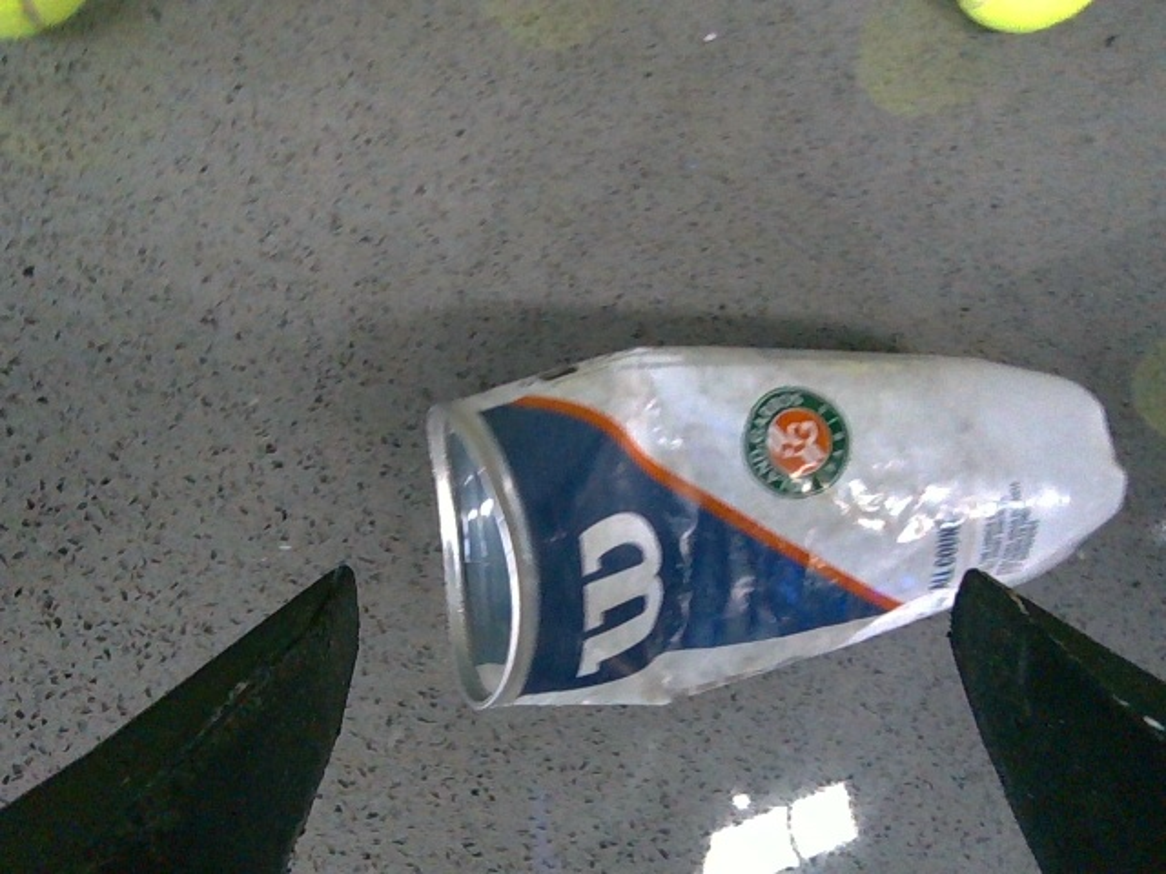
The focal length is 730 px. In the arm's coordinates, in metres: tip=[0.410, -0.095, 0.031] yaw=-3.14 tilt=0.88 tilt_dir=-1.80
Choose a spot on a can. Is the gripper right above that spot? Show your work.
Can: at (675, 523)
Going straight down, the gripper lands at: (540, 632)
Offset right in the picture: about 0.031 m
Offset up in the picture: about 0.026 m
Picture right, in the arm's axes = (cos(yaw), sin(yaw)) = (cos(-3.14), sin(-3.14)) = (-1.000, -0.002)
Picture up, in the arm's axes = (-sin(yaw), cos(yaw)) = (0.002, -1.000)
Move = offset right * picture right + offset up * picture up = 0.031 * (-1.000, -0.002) + 0.026 * (0.002, -1.000) = (-0.031, -0.026) m
New position = tip + move = (0.410, -0.095) + (-0.031, -0.026) = (0.379, -0.121) m
Length of the move = sqrt((-0.031)^2 + (-0.026)^2) = 0.040 m
Lined up (within 0.02 m)? 0.040 >= 0.02, so no
